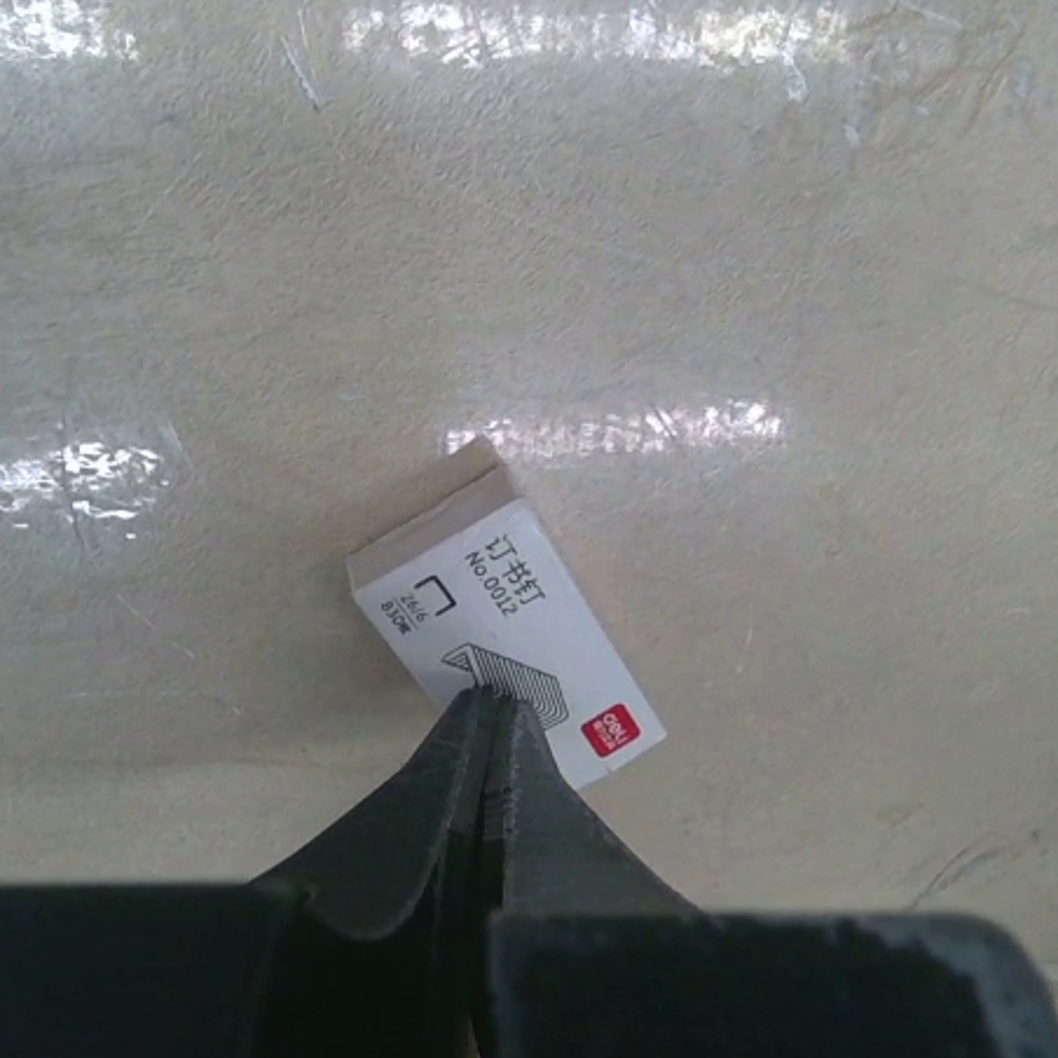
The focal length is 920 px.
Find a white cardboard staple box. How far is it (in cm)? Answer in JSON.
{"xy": [466, 588], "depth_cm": 13.8}
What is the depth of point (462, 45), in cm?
12.5
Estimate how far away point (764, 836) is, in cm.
20.1
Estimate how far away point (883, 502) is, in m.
0.173
